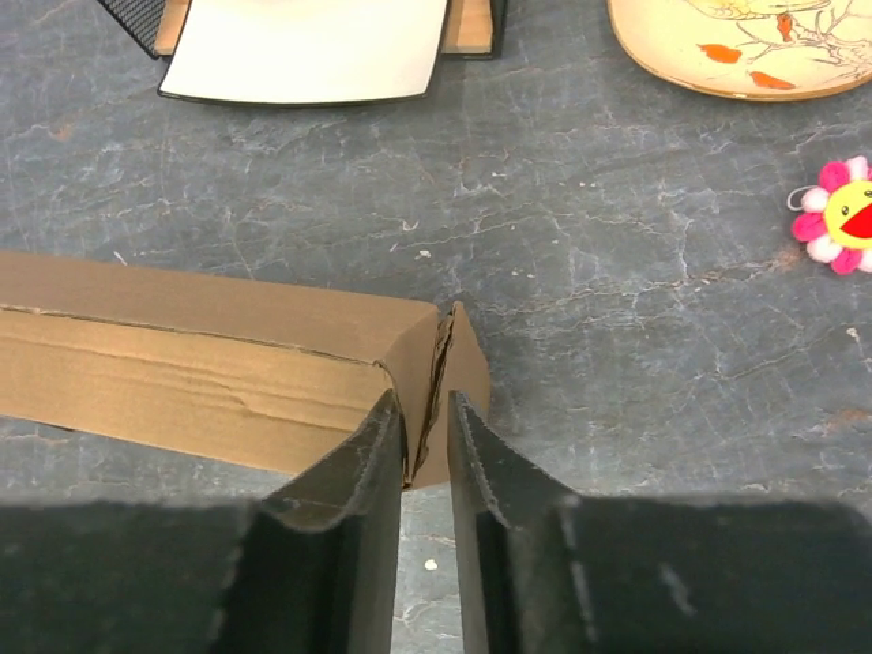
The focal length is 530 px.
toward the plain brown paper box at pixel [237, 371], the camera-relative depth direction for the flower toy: closer
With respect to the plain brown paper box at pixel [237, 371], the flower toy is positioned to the right in the frame.
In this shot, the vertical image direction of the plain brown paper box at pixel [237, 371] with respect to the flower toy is down.
